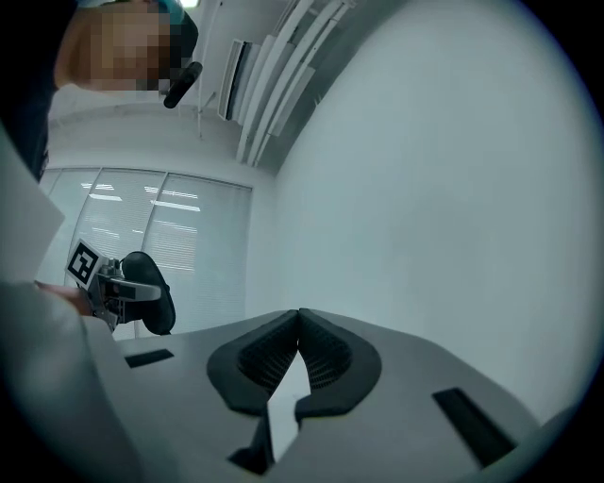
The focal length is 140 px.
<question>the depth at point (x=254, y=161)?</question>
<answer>187.0 centimetres</answer>
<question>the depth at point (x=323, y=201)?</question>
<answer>82.8 centimetres</answer>
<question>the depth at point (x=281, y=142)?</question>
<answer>200.7 centimetres</answer>
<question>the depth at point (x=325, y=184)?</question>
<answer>83.3 centimetres</answer>
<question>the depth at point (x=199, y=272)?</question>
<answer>125.5 centimetres</answer>
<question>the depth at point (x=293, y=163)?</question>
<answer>143.4 centimetres</answer>
